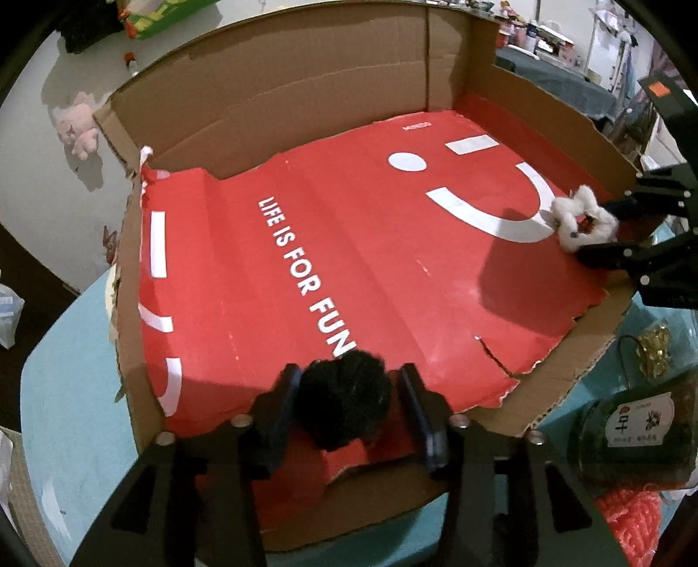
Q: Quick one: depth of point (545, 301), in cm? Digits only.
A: 13.2
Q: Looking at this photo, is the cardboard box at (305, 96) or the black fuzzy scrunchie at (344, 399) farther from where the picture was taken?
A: cardboard box
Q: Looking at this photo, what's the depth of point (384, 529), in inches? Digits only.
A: 3.7
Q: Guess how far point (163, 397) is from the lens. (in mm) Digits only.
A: 87
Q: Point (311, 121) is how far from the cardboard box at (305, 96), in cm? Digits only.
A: 2.7
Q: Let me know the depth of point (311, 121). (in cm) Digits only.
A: 19.9
